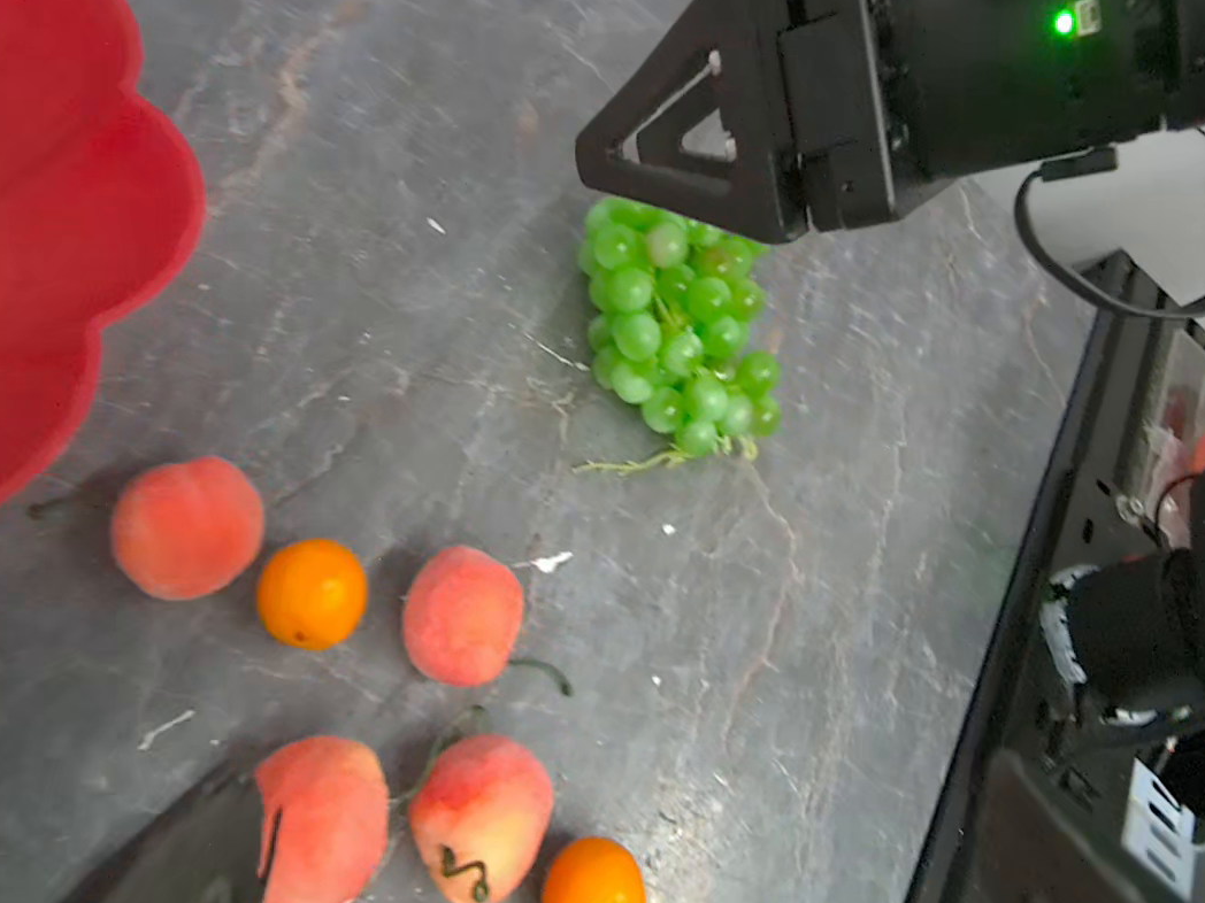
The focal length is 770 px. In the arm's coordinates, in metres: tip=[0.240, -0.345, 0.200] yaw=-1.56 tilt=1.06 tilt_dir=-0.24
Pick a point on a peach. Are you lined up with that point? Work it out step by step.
Peach: pixel (322, 782)
Where the gripper would land if it went straight down: (385, 822)
Error right in the image ~ -0.024 m
Error up in the image ~ 0.008 m
Image right, in the arm's axes = (cos(yaw), sin(yaw)) = (cos(-1.56), sin(-1.56)) = (0.011, -1.000)
Image up, in the arm's axes = (-sin(yaw), cos(yaw)) = (1.000, 0.011)
Move = error right * image right + error up * image up = -0.024 * (0.011, -1.000) + 0.008 * (1.000, 0.011) = (0.008, 0.024) m
Goal = tip + move = (0.240, -0.345) + (0.008, 0.024) = (0.248, -0.321) m
Distance to move = sqrt(0.008**2 + 0.024**2) = 0.025 m
Lined up (within 0.02 m)? 0.025 >= 0.02, so no
